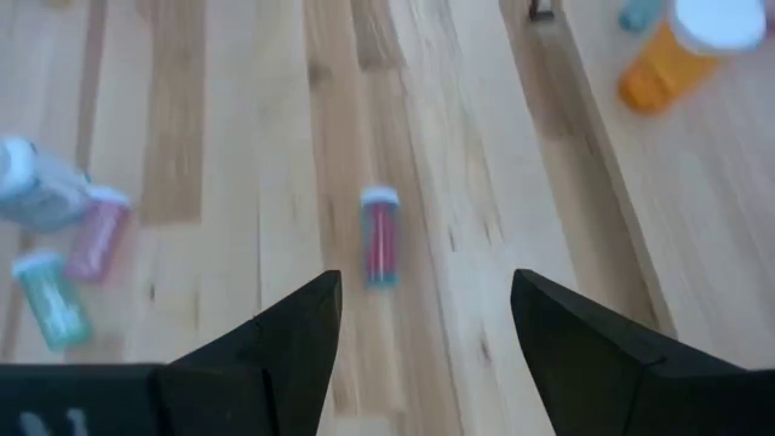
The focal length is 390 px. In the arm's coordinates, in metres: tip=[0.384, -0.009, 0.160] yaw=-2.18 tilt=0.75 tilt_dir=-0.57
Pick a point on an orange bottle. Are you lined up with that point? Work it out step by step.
Orange bottle: at (711, 29)
Where the gripper would land if lowered straight down: (416, 340)
Gap right in the picture ≈ 0.153 m
Gap up in the picture ≈ 0.144 m
Picture right, in the arm's axes = (cos(yaw), sin(yaw)) = (cos(-2.18), sin(-2.18)) = (-0.572, -0.820)
Picture up, in the arm's axes = (-sin(yaw), cos(yaw)) = (0.820, -0.572)
Move = gap right × picture right + gap up × picture up = 0.153 × (-0.572, -0.820) + 0.144 × (0.820, -0.572) = (0.031, -0.208) m
New position = tip + move = (0.384, -0.009) + (0.031, -0.208) = (0.415, -0.217) m
Length of the move = √(0.031² + (-0.208)²) = 0.210 m
Lined up (within 0.02 m)? 0.210 ≥ 0.02, so no
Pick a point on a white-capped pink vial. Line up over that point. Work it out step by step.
White-capped pink vial: at (105, 218)
Where the gripper would land if lowered straight down: (416, 340)
Gap right in the picture ≈ -0.223 m
Gap up in the picture ≈ 0.081 m
Picture right, in the arm's axes = (cos(yaw), sin(yaw)) = (cos(-2.18), sin(-2.18)) = (-0.572, -0.820)
Picture up, in the arm's axes = (-sin(yaw), cos(yaw)) = (0.820, -0.572)
Move = gap right × picture right + gap up × picture up = -0.223 × (-0.572, -0.820) + 0.081 × (0.820, -0.572) = (0.194, 0.137) m
New position = tip + move = (0.384, -0.009) + (0.194, 0.137) = (0.578, 0.128) m
Length of the move = √(0.194² + 0.137²) = 0.237 m
Lined up already (within 0.02 m)? 0.237 ≥ 0.02, so no
